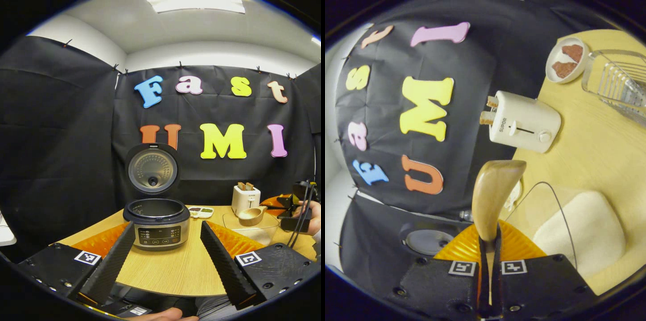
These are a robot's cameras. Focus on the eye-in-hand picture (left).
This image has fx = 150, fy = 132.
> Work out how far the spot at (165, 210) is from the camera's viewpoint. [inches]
21.5 in
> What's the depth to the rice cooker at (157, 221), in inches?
15.3 in
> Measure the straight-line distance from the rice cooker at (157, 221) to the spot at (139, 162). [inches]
13.8 in
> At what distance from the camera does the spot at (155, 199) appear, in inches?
23.5 in
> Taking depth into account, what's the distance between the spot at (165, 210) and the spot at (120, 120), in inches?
36.5 in
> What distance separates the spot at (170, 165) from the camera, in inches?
26.1 in
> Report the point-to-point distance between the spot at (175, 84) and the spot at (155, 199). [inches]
41.1 in
